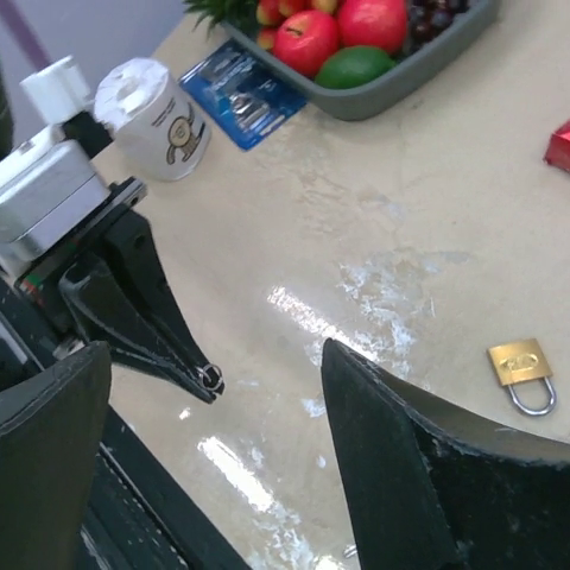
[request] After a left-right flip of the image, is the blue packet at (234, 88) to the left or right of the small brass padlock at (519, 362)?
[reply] right
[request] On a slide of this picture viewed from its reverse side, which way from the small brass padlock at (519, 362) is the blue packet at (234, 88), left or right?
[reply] right
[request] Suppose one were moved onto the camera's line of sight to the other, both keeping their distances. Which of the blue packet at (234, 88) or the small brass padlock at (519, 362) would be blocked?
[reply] the blue packet
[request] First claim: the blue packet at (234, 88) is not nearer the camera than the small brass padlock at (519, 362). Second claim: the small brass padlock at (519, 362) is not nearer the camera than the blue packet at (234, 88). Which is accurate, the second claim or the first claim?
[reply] the first claim
